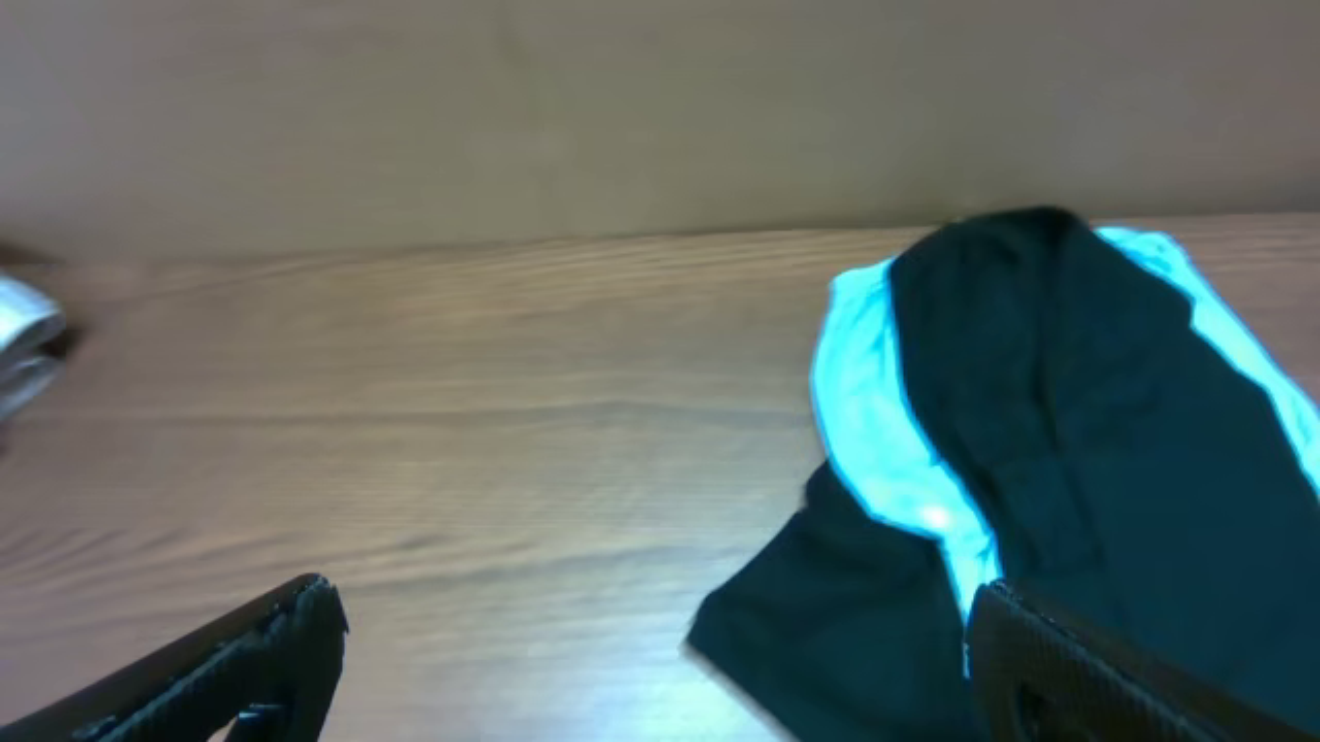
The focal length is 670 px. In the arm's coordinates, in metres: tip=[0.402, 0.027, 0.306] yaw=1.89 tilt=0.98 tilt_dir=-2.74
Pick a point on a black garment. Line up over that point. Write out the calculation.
Black garment: pixel (828, 629)
Going straight down, the gripper lands at: (720, 733)
Error right in the image ≈ 0.062 m
Error up in the image ≈ 0.051 m
Image right, in the arm's axes = (cos(yaw), sin(yaw)) = (cos(1.89), sin(1.89)) = (-0.314, 0.949)
Image up, in the arm's axes = (-sin(yaw), cos(yaw)) = (-0.949, -0.314)
Move = error right × image right + error up × image up = 0.062 × (-0.314, 0.949) + 0.051 × (-0.949, -0.314) = (-0.068, 0.043) m
Goal = tip + move = (0.402, 0.027) + (-0.068, 0.043) = (0.334, 0.070) m
Distance to move = √((-0.068)² + 0.043²) = 0.080 m
Lined up already (within 0.02 m)? 0.080 ≥ 0.02, so no
